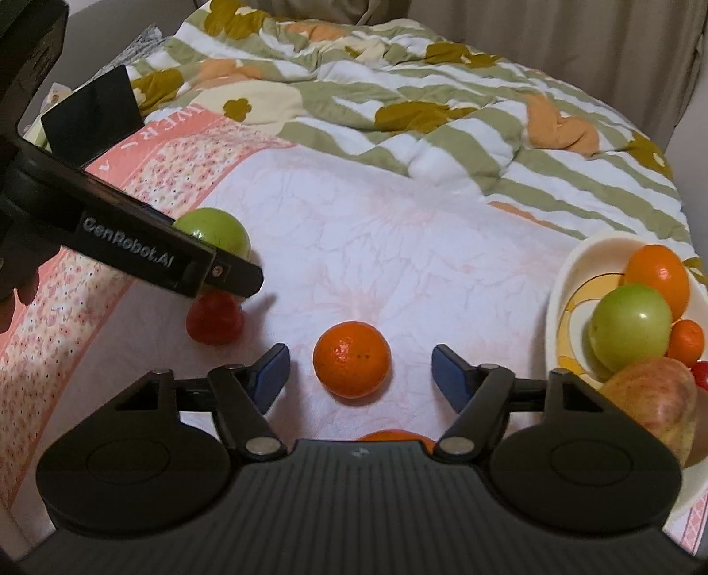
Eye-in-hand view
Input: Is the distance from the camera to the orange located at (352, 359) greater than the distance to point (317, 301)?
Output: no
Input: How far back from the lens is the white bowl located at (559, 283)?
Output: 16.0 centimetres
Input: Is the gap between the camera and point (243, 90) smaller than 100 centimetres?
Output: yes
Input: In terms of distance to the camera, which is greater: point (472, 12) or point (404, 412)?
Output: point (472, 12)
